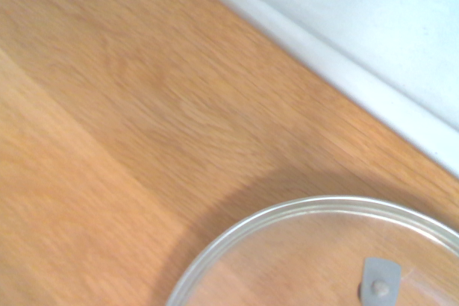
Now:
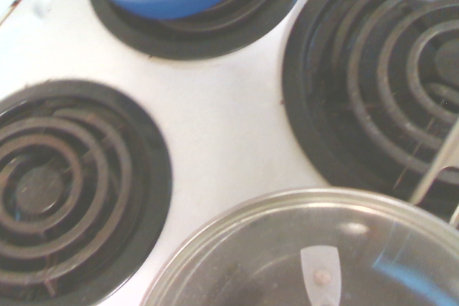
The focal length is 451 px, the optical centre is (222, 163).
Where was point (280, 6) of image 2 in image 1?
out of view
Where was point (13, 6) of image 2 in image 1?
out of view
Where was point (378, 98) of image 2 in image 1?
out of view
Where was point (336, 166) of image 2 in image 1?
out of view
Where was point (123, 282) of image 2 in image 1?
out of view
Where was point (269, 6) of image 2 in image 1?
out of view
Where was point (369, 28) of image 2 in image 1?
out of view
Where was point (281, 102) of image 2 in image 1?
out of view
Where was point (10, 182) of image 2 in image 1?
out of view
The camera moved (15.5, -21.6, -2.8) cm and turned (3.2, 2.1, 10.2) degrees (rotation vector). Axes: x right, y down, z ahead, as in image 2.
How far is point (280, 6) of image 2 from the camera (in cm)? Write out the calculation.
Same point in image 1: out of view, so can't triangulate
Estimated depth ≈ 35.4 cm
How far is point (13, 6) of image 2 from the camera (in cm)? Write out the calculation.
Same point in image 1: out of view, so can't triangulate
Estimated depth ≈ 39.8 cm
